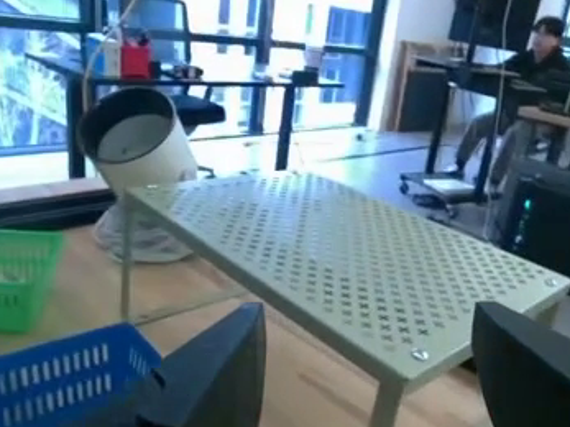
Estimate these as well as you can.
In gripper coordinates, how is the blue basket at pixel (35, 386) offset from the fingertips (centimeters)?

22.1 centimeters to the left; 18.1 centimeters down; 21.6 centimeters forward

